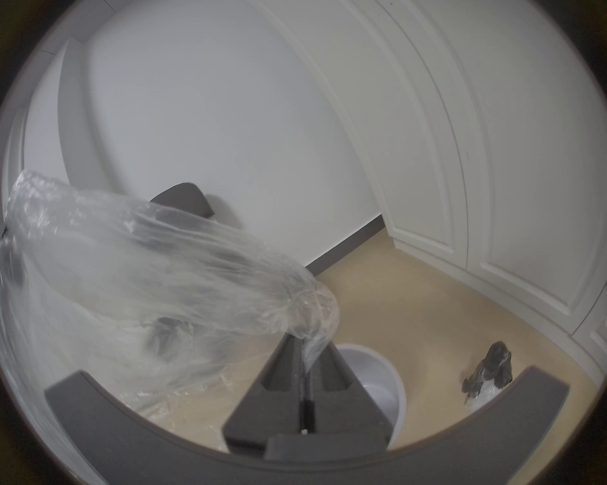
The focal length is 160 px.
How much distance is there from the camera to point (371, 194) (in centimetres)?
87.6

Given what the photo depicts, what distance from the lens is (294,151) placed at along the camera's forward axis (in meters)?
0.715

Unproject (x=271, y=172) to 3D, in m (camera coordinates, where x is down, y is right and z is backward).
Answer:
(-0.332, -0.152, -0.724)

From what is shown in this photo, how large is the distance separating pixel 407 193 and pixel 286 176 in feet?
1.738

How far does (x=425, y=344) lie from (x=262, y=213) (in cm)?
82.5

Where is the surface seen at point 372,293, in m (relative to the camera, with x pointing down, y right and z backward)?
(0.209, 0.289, -0.634)

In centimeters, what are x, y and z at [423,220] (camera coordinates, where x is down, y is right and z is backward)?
(-7.7, 39.8, -46.3)

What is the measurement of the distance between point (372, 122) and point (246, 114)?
56.6 cm

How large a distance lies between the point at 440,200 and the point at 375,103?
321 millimetres

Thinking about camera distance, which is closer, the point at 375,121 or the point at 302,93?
the point at 375,121

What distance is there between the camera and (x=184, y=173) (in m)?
0.623

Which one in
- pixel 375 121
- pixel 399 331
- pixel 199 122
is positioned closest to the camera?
pixel 375 121

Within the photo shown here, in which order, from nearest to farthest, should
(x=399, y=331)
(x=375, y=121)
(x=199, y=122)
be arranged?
(x=375, y=121) → (x=399, y=331) → (x=199, y=122)

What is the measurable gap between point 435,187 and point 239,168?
754 millimetres

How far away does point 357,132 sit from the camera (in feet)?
1.609

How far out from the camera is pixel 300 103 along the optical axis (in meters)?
0.641

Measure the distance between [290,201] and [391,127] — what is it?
0.544 meters

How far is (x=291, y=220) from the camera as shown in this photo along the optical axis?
0.820 meters

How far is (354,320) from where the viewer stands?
0.579m

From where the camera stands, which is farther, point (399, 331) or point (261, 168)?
point (261, 168)

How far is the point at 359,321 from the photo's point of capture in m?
0.564

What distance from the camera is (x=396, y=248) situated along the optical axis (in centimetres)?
76.2

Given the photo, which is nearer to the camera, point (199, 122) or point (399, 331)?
point (399, 331)
